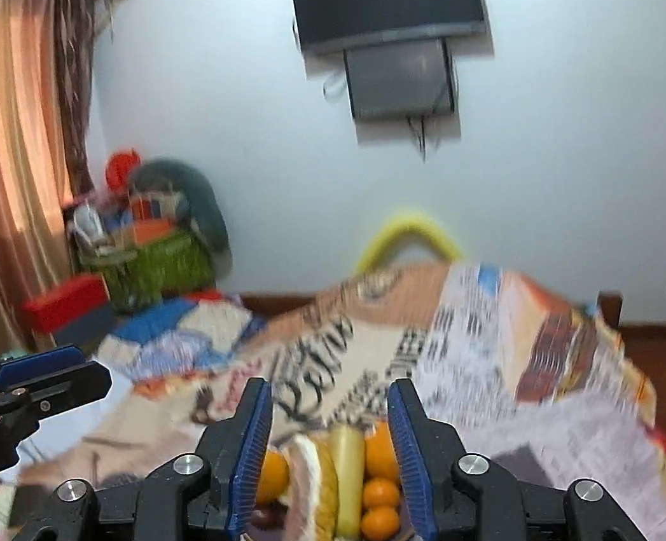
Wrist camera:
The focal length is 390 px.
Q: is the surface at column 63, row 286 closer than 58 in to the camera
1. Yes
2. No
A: 1
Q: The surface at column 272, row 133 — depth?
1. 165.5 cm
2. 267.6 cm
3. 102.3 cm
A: 1
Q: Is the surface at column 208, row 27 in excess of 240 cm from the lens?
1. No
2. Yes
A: 1
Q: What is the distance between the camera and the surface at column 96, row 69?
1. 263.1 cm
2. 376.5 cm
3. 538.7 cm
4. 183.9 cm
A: 4
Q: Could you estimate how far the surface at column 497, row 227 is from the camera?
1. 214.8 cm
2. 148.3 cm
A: 2
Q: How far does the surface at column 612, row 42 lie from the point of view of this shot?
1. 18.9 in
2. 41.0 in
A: 2
